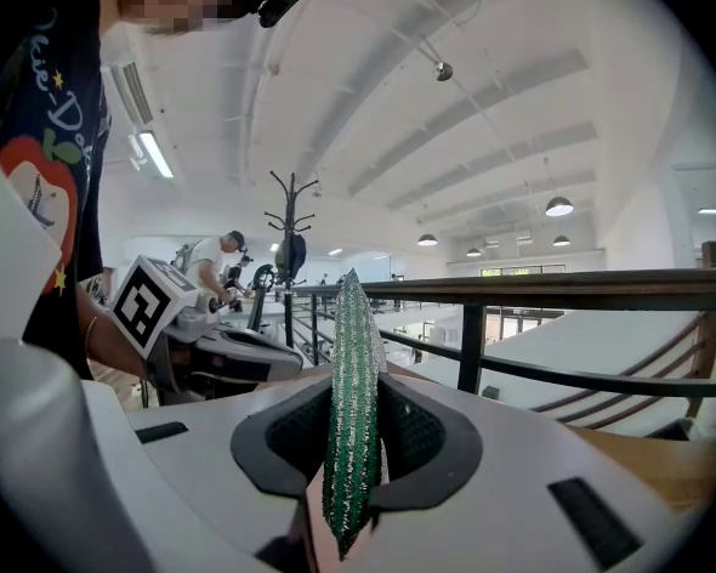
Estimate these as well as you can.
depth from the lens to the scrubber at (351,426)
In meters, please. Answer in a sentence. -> The scrubber at (351,426) sits about 0.07 metres away.
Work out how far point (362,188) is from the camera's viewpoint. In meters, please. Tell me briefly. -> 4.27 metres from the camera.
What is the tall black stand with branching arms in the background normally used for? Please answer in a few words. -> Hanging coats, hats and bags
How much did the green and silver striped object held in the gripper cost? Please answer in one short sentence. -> The price of the object cannot be determined from the photo.
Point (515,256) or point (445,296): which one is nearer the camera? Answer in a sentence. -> Pretty sure it's point (445,296).
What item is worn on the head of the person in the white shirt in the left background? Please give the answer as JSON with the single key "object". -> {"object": "cap"}
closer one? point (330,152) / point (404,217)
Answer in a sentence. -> Pretty sure it's point (330,152).
